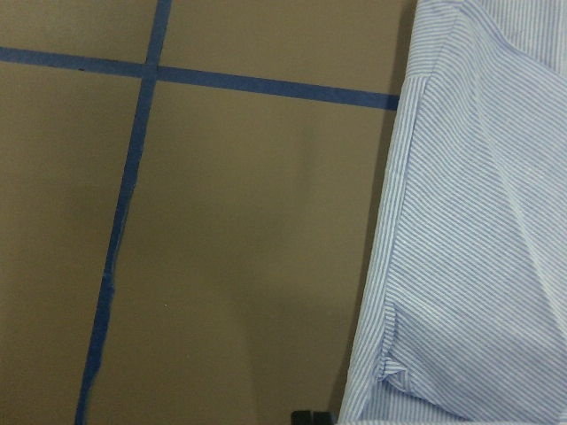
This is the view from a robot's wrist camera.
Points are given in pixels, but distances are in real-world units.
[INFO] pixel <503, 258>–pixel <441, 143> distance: 3.1 inches
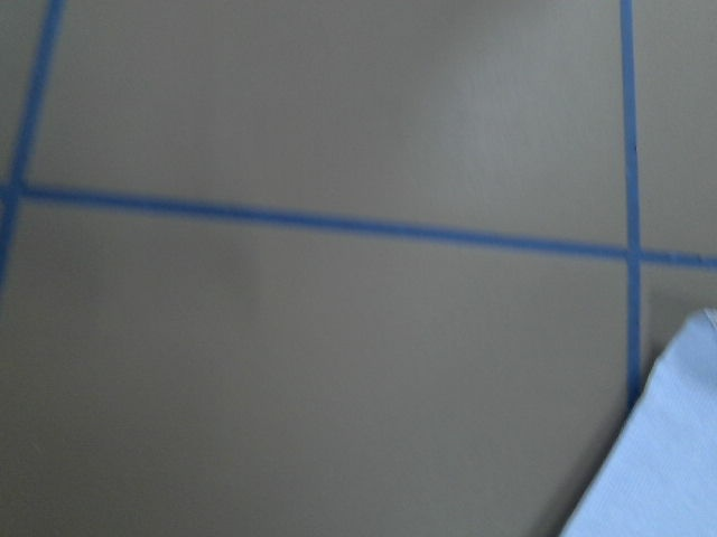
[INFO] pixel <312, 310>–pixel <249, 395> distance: 2.4 inches
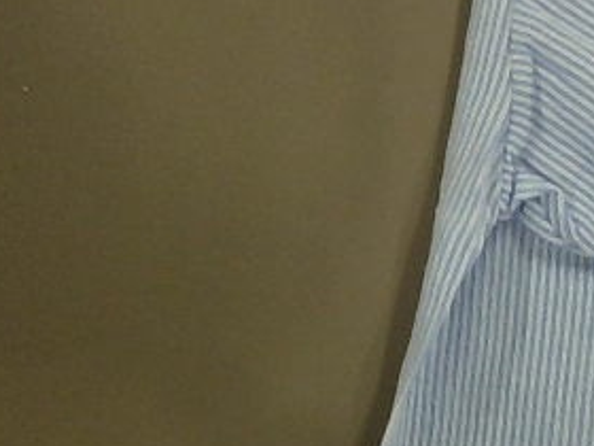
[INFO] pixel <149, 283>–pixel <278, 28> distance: 3.1 inches
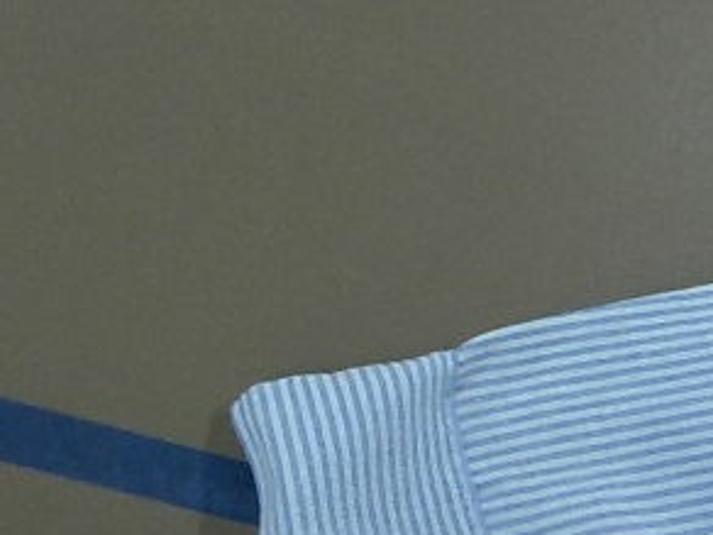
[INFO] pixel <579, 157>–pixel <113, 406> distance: 4.1 inches
